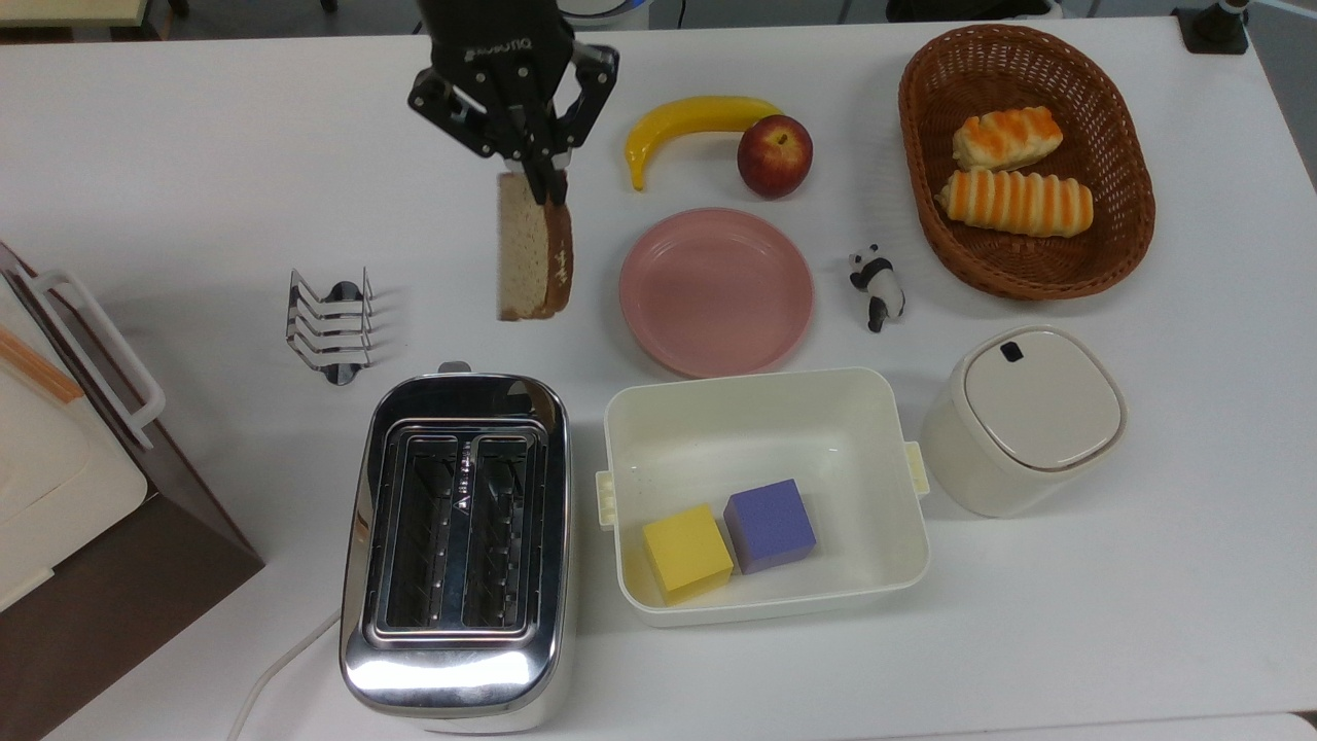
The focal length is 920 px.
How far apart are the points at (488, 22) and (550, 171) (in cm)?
11.9
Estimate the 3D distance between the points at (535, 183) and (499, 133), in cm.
4.3
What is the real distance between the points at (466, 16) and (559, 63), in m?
0.064
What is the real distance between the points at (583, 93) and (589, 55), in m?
0.023
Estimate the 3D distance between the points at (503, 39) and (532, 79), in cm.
3.8
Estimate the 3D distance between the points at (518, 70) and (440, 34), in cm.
4.7
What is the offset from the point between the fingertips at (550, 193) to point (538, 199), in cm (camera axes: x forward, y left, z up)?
-1.0, 0.7, -0.5
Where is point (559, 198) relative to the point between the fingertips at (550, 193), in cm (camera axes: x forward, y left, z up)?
-1.1, -0.7, -0.5
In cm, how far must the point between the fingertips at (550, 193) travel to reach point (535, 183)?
2.1
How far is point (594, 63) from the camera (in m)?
0.531
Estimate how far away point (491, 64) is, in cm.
52.7
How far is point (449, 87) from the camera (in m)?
0.548
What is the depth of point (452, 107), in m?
0.556
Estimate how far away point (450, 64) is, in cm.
52.8
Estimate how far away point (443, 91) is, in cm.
55.0
